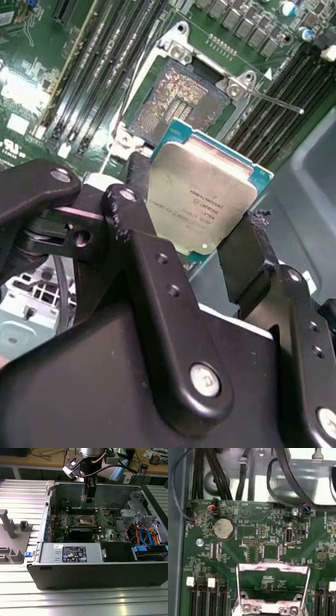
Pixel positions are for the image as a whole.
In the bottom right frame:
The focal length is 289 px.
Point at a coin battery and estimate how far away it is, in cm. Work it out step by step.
Location: (222, 528)
Opposite edges: (215, 536), (231, 521)
Apparent size = sqrt((231 - 215)^2 + (536 - 521)^2) = 22 px
Physical size ≈ 2.2 cm
Depth = focal length * physical size / apparent size = 289 * 2.2 / 22 = 28.9 cm
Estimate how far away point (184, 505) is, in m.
0.29
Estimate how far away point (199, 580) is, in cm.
27.6
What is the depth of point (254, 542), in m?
0.29
